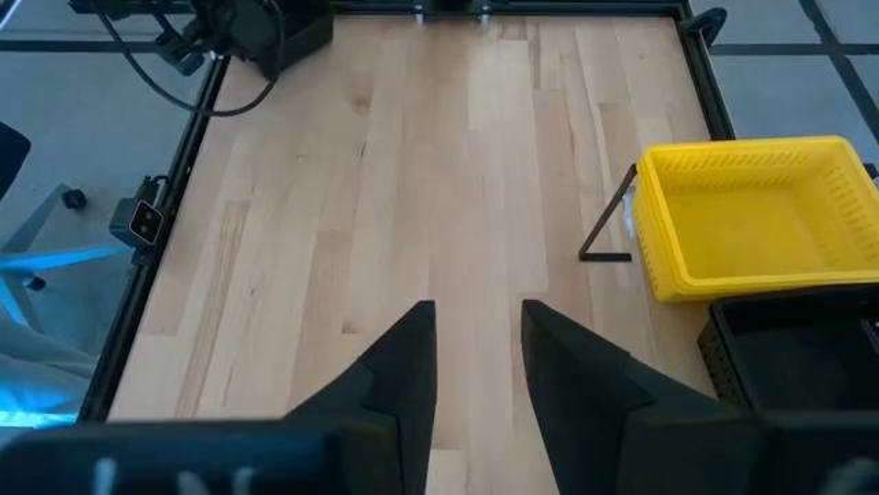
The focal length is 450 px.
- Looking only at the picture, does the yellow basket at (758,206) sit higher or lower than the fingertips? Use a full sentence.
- In the picture, the yellow basket at (758,206) appears higher than the fingertips.
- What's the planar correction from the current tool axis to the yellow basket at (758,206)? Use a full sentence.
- The in-plane displacement from the gripper axis to the yellow basket at (758,206) amounts to 0.267 m right and 0.046 m down.
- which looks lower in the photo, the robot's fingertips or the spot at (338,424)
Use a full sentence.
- The spot at (338,424) is lower in the photo.
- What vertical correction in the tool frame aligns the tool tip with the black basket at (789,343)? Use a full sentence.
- Viewed through the wrist-mounted camera, the black basket at (789,343) is displaced vertically from the gripper's boresight by 0.132 m down.
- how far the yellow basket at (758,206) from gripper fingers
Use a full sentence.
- The distance separating the yellow basket at (758,206) from the fingertips is 0.385 m.
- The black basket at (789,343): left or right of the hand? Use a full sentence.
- Compared with the jaws, the black basket at (789,343) is off to the right.
